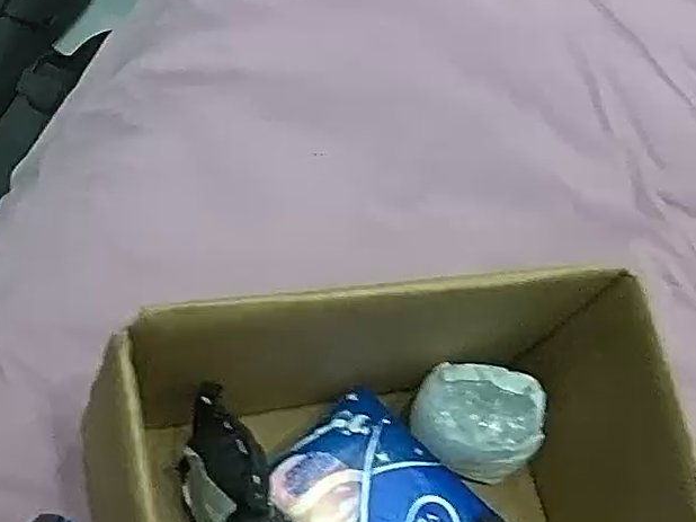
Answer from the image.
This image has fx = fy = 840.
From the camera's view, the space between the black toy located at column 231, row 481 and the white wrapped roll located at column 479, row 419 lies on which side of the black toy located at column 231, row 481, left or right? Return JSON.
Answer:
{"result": "right"}
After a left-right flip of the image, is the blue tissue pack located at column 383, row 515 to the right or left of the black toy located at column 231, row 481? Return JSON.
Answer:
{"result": "left"}
